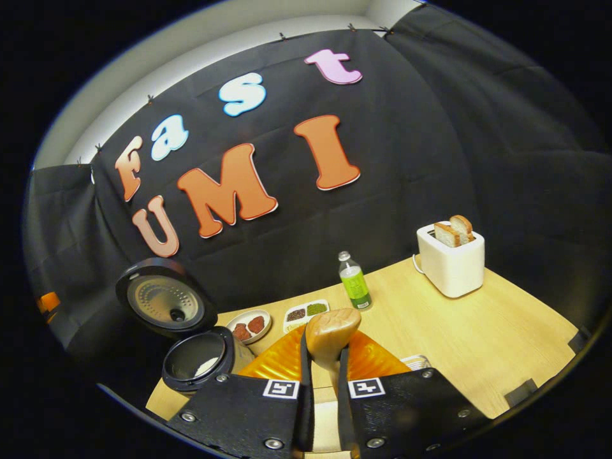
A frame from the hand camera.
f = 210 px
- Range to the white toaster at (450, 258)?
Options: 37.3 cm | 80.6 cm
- 37.3 cm
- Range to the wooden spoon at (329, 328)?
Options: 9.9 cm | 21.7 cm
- 9.9 cm
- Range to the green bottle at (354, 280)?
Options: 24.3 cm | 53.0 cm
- 53.0 cm
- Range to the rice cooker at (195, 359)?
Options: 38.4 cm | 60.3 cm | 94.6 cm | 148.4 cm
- 38.4 cm
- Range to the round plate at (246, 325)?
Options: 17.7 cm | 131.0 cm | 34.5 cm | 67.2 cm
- 67.2 cm
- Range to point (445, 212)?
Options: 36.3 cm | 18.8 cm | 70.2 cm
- 70.2 cm
